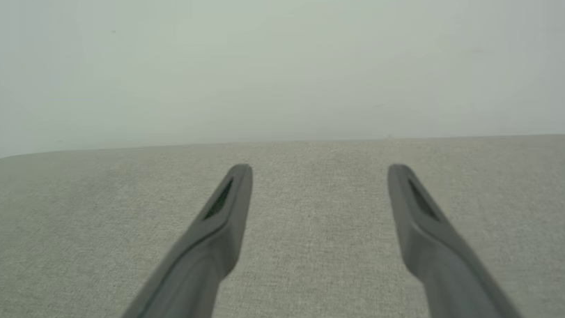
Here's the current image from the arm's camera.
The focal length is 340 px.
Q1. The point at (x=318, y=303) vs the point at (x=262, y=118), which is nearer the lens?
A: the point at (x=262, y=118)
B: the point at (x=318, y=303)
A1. B: the point at (x=318, y=303)

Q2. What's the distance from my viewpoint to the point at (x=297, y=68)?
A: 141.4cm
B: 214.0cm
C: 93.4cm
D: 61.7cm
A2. D: 61.7cm

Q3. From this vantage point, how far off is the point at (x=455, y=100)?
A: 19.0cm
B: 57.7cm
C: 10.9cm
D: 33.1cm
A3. B: 57.7cm

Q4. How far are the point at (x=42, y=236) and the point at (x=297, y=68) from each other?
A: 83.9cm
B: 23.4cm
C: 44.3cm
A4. C: 44.3cm

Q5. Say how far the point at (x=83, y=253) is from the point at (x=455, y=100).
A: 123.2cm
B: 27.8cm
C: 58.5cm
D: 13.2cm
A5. C: 58.5cm

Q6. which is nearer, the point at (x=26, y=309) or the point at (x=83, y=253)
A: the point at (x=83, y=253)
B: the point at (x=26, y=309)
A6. B: the point at (x=26, y=309)

